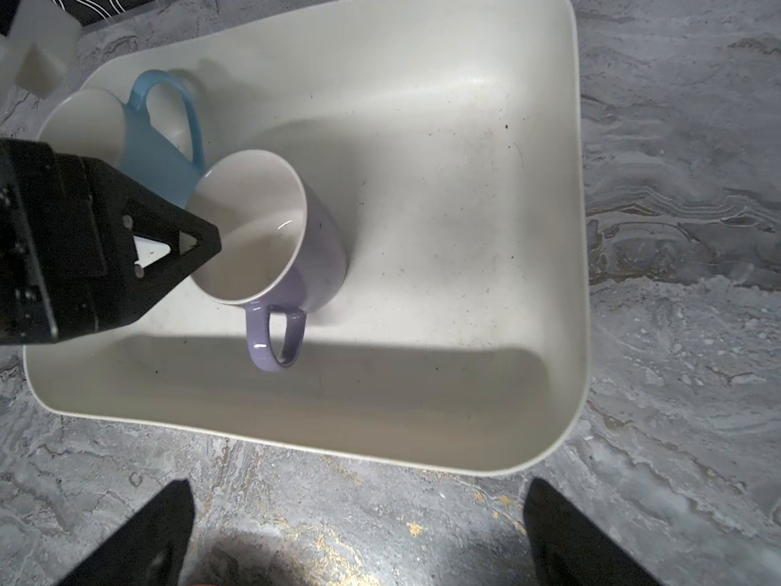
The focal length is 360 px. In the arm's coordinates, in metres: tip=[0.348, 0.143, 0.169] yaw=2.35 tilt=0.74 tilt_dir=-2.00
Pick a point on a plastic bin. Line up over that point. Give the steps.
Plastic bin: pixel (577, 264)
Spot straight below the gripper: (427, 426)
Offset right in the picture ≈ 0.081 m
Offset up in the picture ≈ 0.078 m
Picture right, in the arm's axes = (cos(yaw), sin(yaw)) = (cos(2.35), sin(2.35)) = (-0.703, 0.711)
Picture up, in the arm's axes = (-sin(yaw), cos(yaw)) = (-0.711, -0.703)
Move = offset right · picture right + offset up · picture up = 0.081 · (-0.703, 0.711) + 0.078 · (-0.711, -0.703) = (-0.112, 0.003) m
Goal = tip + move = (0.348, 0.143) + (-0.112, 0.003) = (0.236, 0.146) m
Distance to move = √((-0.112)² + 0.003²) = 0.112 m
Lined up already (within 0.02 m)? 0.112 ≥ 0.02, so no
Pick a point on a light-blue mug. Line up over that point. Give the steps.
Light-blue mug: pixel (158, 159)
Spot straight below the gripper: (427, 426)
Offset right in the picture ≈ -0.171 m
Offset up in the picture ≈ 0.173 m
Picture right, in the arm's axes = (cos(yaw), sin(yaw)) = (cos(2.35), sin(2.35)) = (-0.703, 0.711)
Picture up, in the arm's axes = (-sin(yaw), cos(yaw)) = (-0.711, -0.703)
Move = offset right · picture right + offset up · picture up = -0.171 · (-0.703, 0.711) + 0.173 · (-0.711, -0.703) = (-0.003, -0.243) m
Goal = tip + move = (0.348, 0.143) + (-0.003, -0.243) = (0.345, -0.100) m
Distance to move = √((-0.003)² + (-0.243)²) = 0.243 m
Lined up already (within 0.02 m)? 0.243 ≥ 0.02, so no
